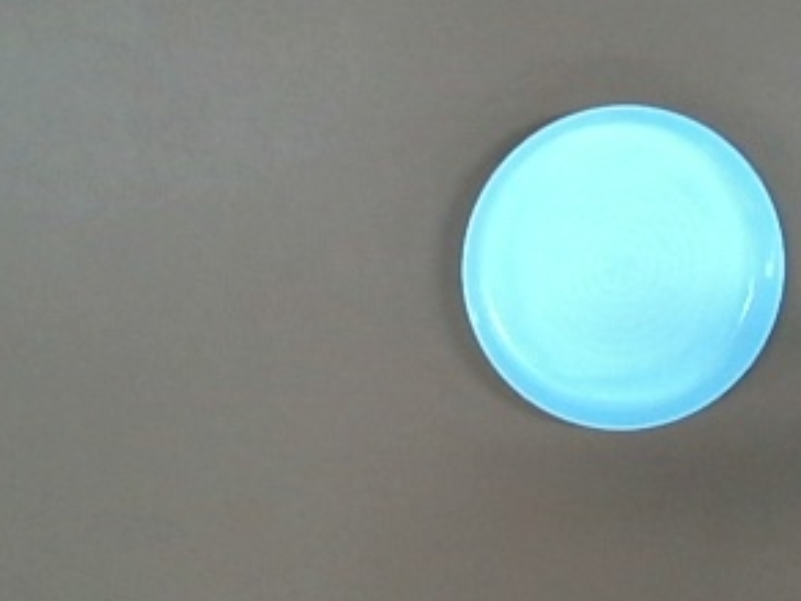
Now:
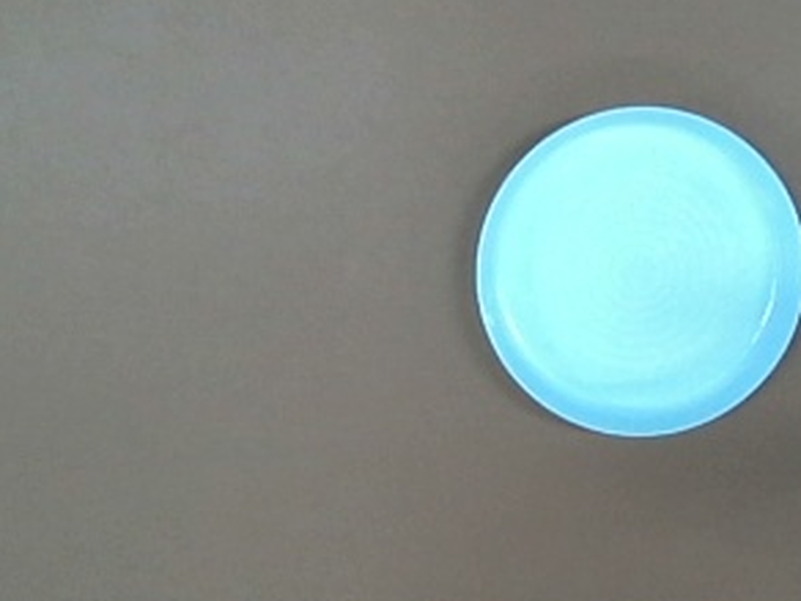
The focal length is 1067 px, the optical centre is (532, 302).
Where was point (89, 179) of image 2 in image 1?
[70, 169]
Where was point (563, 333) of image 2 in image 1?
[547, 328]
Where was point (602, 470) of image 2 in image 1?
[582, 464]
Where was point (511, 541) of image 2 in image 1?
[492, 535]
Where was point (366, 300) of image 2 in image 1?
[350, 294]
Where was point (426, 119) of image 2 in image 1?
[413, 114]
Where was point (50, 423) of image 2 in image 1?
[26, 416]
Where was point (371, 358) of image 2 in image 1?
[355, 351]
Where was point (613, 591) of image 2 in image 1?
[592, 583]
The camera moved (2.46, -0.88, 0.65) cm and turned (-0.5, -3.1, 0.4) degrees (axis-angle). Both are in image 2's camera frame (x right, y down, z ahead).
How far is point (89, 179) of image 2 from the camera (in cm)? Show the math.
In image 1: (70, 169)
Lens distortion: small
Without the rotation = (70, 169) rotated by (0.5, 3.1, -0.4) degrees = (136, 165)
Shift in x = 136 - 89 = 47 px
Pixels from centre = 136 - 532 = -396 px
Depth = (focal length * move right - pixels from centre * move ahead) / shift = (1067 * 2.46 - (-396) * 0.65) / 47 = (2624.82 - (-257.4)) / 47 = 2882.22 / 47 = 61.3 cm
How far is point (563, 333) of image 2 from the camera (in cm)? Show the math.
In image 1: (547, 328)
Lens distortion: small
Without the rotation = (547, 328) rotated by (0.5, 3.1, -0.4) degrees = (605, 318)
Shift in x = 605 - 563 = 42 px
Pixels from centre = 605 - 532 = 73 px
Depth = (focal length * move right - pixels from centre * move ahead) / shift = (1067 * 2.46 - 73 * 0.65) / 42 = (2624.82 - 47.45) / 42 = 2577.37 / 42 = 61.4 cm
